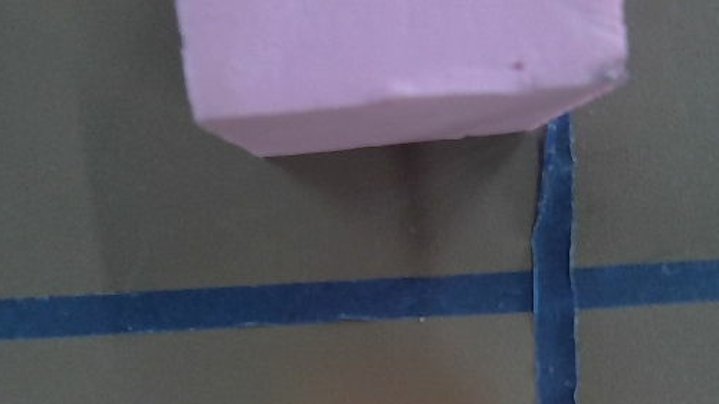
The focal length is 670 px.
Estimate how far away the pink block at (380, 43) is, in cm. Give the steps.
Physical size: about 6.3 cm
Edge pixels: (183, 43), (626, 43)
Apparent size = 626 - 183 = 443 px
Depth = focal length * physical size / apparent size = 670 * 6.3 / 443 = 9.5 cm
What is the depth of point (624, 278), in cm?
15.6
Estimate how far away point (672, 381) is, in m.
0.16
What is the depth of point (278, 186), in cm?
15.5
